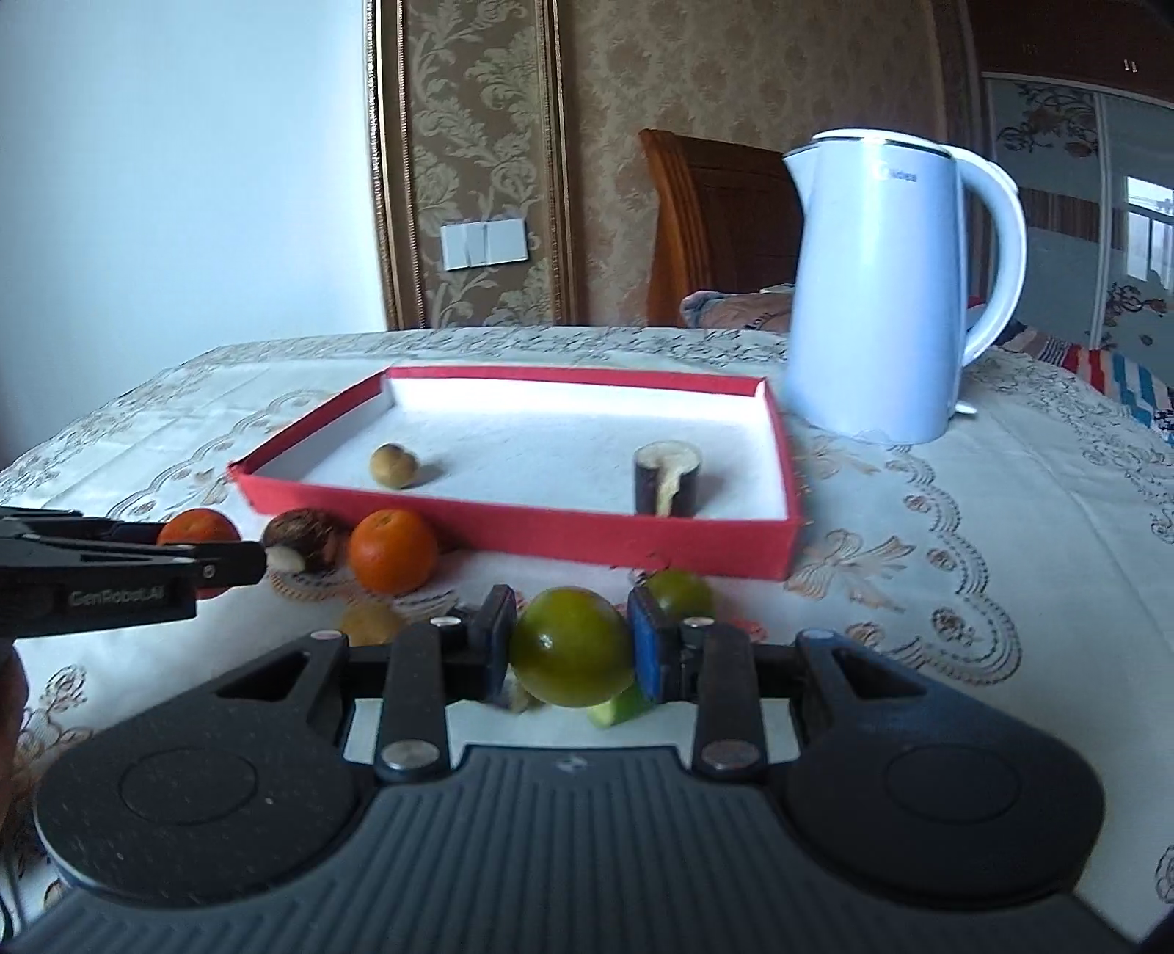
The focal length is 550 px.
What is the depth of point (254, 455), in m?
0.317
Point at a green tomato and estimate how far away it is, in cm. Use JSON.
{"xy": [569, 643], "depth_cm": 11.8}
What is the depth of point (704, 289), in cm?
120.2
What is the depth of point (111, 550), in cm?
12.5
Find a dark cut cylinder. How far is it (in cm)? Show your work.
Pixel: (666, 468)
Edges: (634, 476), (697, 480)
Apparent size = √((697 - 634)² + (480 - 476)²) = 63 px
Actual size ≈ 3.2 cm
Distance from the camera = focal length × actual size / apparent size = 550 × 3.2 / 63 = 27.9 cm
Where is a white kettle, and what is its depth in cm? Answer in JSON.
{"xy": [878, 352], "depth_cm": 34.5}
